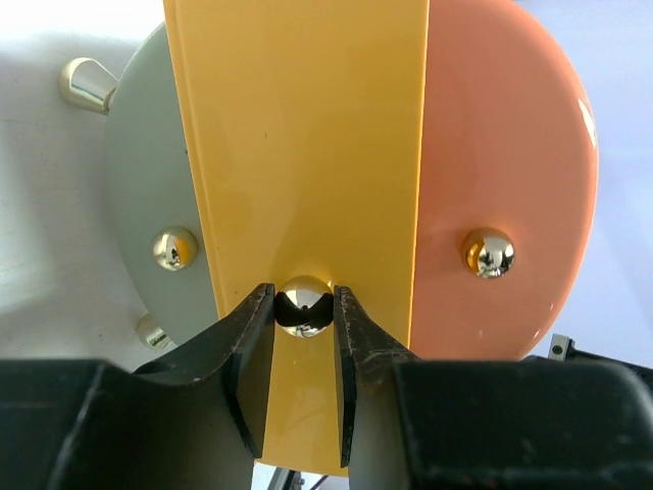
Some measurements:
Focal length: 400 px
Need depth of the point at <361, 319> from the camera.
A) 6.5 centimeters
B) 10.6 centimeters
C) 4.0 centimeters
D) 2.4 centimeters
B) 10.6 centimeters
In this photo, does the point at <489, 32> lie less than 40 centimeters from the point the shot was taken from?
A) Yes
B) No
A) Yes
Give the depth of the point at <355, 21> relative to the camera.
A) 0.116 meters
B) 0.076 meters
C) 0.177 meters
A) 0.116 meters
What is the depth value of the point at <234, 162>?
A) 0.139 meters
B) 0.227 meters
A) 0.139 meters
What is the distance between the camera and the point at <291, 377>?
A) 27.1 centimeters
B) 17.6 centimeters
B) 17.6 centimeters
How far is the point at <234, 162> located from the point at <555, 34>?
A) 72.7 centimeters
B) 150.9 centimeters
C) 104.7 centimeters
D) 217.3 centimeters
A) 72.7 centimeters
